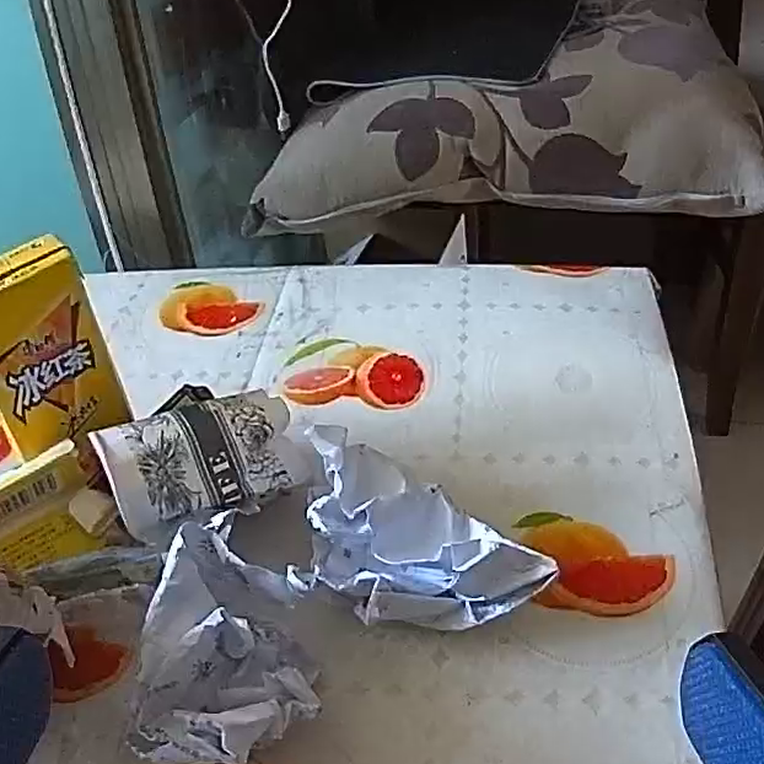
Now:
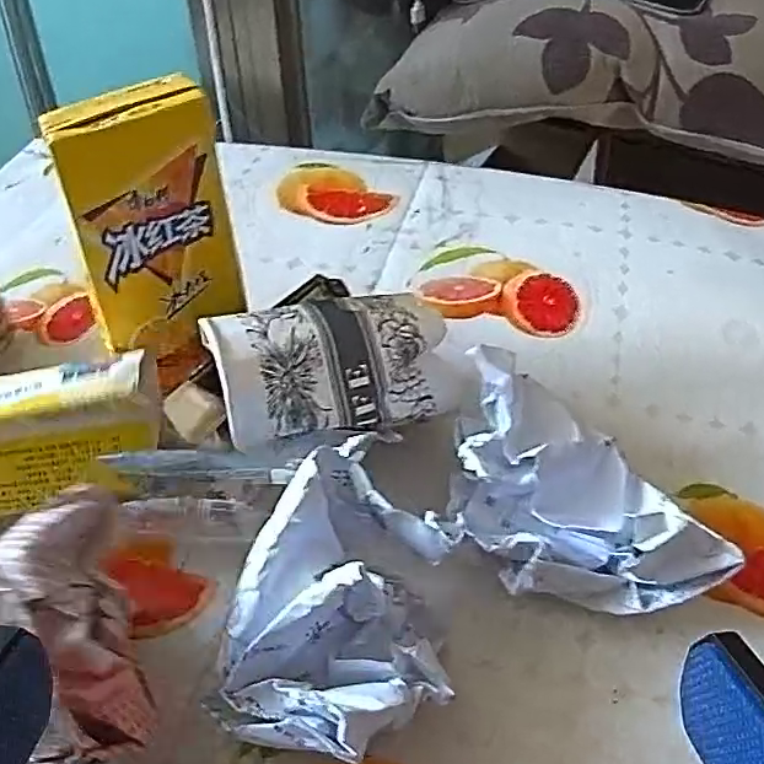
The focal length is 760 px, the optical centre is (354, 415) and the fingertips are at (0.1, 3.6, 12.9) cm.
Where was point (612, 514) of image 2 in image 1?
[439, 547]
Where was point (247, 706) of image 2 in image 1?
[156, 736]
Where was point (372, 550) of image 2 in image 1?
[241, 602]
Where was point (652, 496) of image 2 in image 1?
[477, 529]
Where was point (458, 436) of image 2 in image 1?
[309, 502]
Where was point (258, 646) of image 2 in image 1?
[157, 685]
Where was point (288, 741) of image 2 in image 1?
[187, 757]
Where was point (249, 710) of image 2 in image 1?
[158, 738]
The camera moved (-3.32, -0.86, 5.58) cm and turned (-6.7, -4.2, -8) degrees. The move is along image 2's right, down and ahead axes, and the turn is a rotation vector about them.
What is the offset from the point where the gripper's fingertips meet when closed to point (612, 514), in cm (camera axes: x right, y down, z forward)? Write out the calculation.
Same point in image 1: (439, 547)
Lens distortion: too large to triangulate
Estimated depth ≈ 23.3 cm
Right of the camera ≈ 8.3 cm
Down from the camera ≈ 3.2 cm
Offset = (right, down, depth) − fingertips = (8.3, 3.2, 23.3) − (0.1, 3.6, 12.9) = (8.2, -0.4, 10.4) cm
Between the fingers? no
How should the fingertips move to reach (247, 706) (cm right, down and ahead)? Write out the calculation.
Same point in image 1: (156, 736)
Lens distortion: too large to triangulate
Estimated depth ≈ 20.1 cm
Right of the camera ≈ -3.0 cm
Down from the camera ≈ 8.2 cm
Offset = (right, down, depth) − fingertips = (-3.0, 8.2, 20.1) − (0.1, 3.6, 12.9) = (-3.1, 4.6, 7.2) cm
Between the fingers? no
